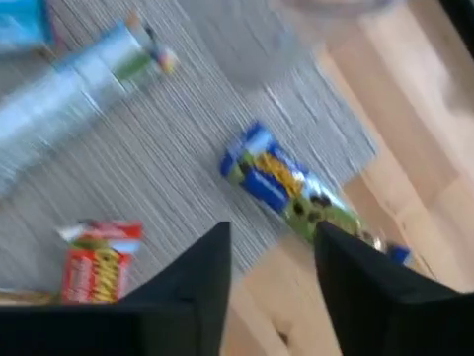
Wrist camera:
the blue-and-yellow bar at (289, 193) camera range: 7.7 in
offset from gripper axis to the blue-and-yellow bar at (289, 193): 0.7 in to the right, 0.8 in down
